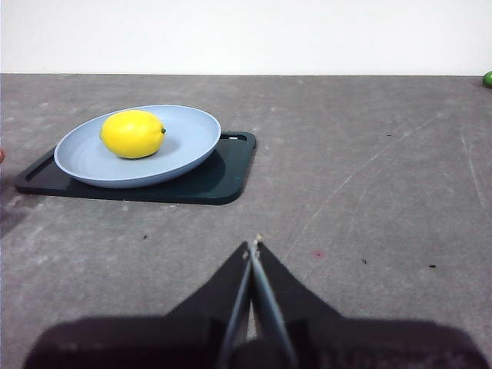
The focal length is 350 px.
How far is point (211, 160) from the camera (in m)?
0.43
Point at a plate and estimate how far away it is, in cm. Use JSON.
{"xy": [184, 147], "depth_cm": 45.1}
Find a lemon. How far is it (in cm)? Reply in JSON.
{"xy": [132, 134], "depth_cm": 39.8}
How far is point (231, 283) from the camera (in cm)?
9.5
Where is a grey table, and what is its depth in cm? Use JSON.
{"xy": [369, 168], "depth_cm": 40.8}
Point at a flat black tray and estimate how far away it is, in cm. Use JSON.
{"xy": [223, 173], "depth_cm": 40.4}
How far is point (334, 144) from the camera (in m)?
0.46
